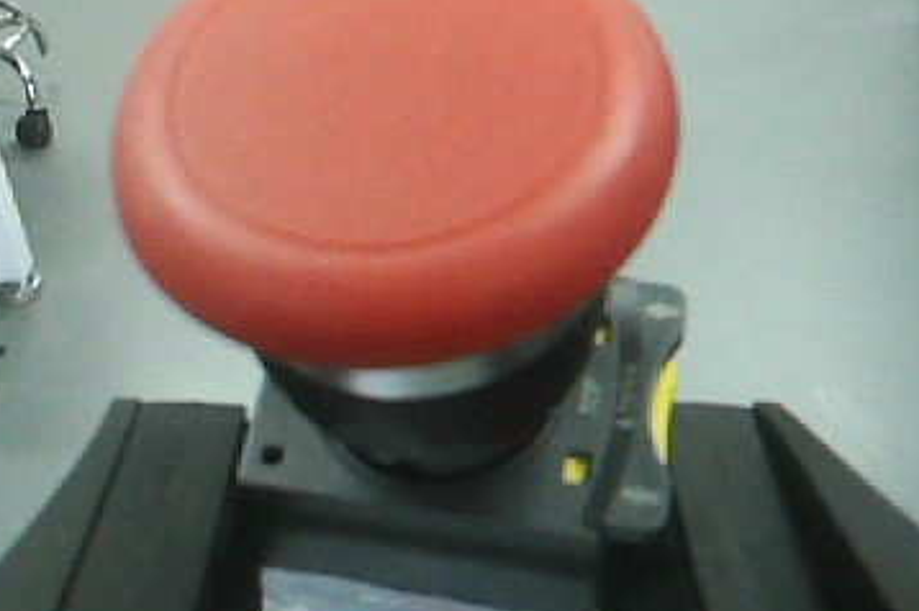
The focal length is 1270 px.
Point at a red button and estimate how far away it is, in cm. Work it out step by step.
Position in the image: (396, 132)
Opposite edges: (116, 139), (673, 139)
Apparent size = 673 - 116 = 557 px
Physical size ≈ 3.9 cm
Depth = focal length · physical size / apparent size = 1270 · 3.9 / 557 = 8.9 cm
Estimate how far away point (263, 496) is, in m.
0.106
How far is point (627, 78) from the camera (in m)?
0.090
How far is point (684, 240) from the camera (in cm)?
178.0
